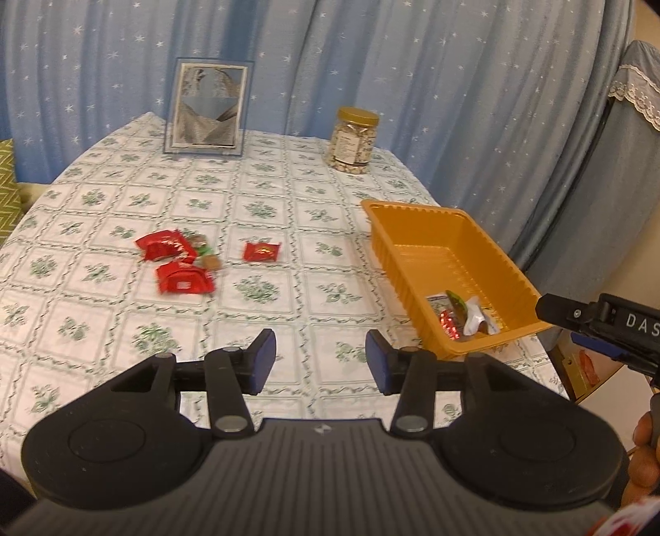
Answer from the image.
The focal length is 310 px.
Input: Is the spot at [575, 330] nearer the camera than the spot at [560, 387], or is it the reverse?
Output: spot at [575, 330]
Input: If you measured from the camera, would the spot at [470, 155] or the spot at [376, 290] be closer?
Output: spot at [376, 290]
Input: How far into the scene is the spot at [408, 342], counting from the camera in cm? No need to be exact.
Output: 34
Input: Work out how far the spot at [470, 155] is from the spot at [376, 290]. [cm] No need to be exact.
Output: 81
Input: What's the length of the vector from the spot at [408, 342] to the spot at [575, 330] in cm? No need to be exact.
Output: 21
Input: Is the spot at [584, 210] less than 57 cm out from the lens? Answer yes or no.
Output: no
Input: Please estimate how far the spot at [326, 114] lies from the spot at [584, 210]. [cm] No need to be exact.
Output: 108
